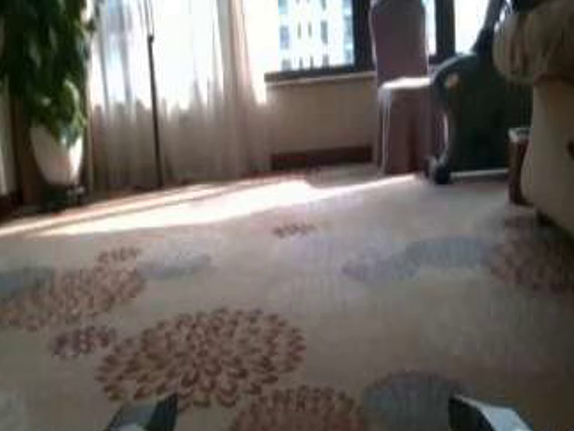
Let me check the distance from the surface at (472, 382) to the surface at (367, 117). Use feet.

9.8 ft

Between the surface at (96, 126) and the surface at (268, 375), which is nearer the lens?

The surface at (268, 375)

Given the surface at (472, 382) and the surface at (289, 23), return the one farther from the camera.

The surface at (289, 23)

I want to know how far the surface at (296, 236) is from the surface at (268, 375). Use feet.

3.8 ft

